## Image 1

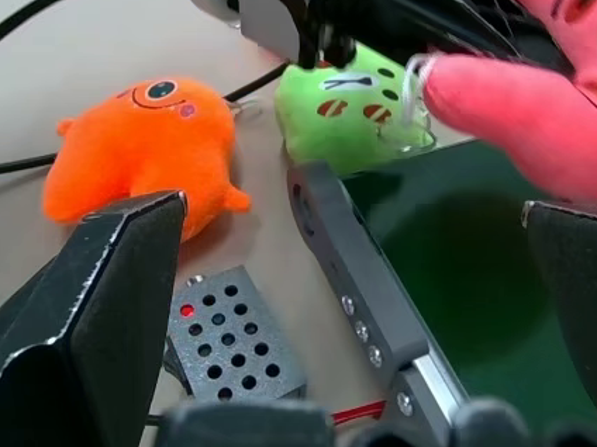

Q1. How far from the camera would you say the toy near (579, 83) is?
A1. around 5.7 inches

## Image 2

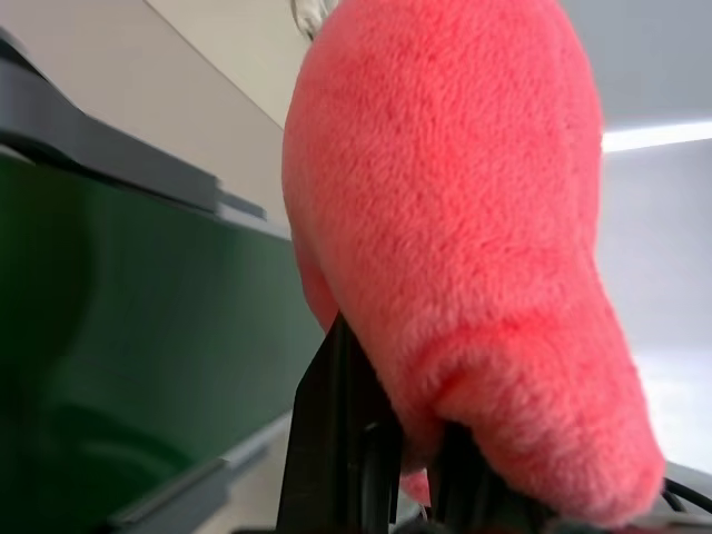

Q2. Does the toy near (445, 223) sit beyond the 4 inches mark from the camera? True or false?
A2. false

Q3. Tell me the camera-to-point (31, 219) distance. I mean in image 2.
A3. around 3.4 inches

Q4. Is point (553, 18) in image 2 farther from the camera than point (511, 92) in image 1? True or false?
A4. false

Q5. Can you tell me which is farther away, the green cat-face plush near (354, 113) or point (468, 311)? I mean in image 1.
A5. the green cat-face plush near (354, 113)

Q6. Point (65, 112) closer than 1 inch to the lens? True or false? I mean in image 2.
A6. false

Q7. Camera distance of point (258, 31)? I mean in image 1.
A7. around 7.1 inches

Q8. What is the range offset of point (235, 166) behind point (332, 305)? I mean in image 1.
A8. around 2.0 inches

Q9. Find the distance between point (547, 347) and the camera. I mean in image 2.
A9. around 2.0 inches

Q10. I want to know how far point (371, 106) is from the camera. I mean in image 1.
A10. around 10.7 inches

